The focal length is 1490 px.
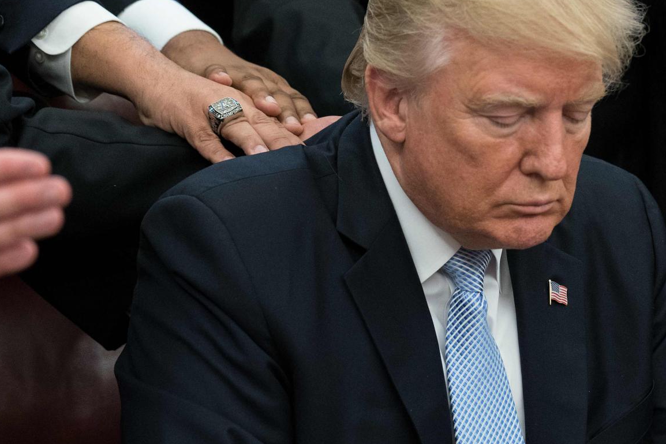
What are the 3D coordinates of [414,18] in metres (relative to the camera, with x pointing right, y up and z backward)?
(0.10, 0.25, -1.83)

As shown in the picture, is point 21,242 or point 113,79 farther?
point 113,79

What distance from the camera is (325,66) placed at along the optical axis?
258 centimetres

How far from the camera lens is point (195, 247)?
186cm

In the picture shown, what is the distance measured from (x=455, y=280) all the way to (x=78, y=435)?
85 centimetres

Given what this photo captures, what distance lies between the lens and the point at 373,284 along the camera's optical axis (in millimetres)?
1875

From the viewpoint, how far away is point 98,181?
2.07m

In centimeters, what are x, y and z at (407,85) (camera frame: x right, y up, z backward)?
(9, 17, -187)

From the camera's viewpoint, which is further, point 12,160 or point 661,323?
point 661,323

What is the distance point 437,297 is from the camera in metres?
1.93

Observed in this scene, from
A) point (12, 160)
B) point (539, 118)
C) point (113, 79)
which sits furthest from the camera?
point (113, 79)

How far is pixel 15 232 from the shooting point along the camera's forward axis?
1162mm

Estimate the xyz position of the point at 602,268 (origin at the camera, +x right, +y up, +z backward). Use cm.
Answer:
(37, -6, -206)

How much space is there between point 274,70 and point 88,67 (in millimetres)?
552

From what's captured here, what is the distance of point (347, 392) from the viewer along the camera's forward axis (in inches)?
72.3

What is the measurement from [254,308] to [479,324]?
29cm

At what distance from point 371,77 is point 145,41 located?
1.50 feet

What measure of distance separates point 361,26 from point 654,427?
0.87 m

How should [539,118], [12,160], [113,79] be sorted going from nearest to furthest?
[12,160]
[539,118]
[113,79]

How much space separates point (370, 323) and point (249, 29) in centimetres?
100

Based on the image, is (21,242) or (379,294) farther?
(379,294)

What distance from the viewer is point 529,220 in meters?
1.84

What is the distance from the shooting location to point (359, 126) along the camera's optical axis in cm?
205
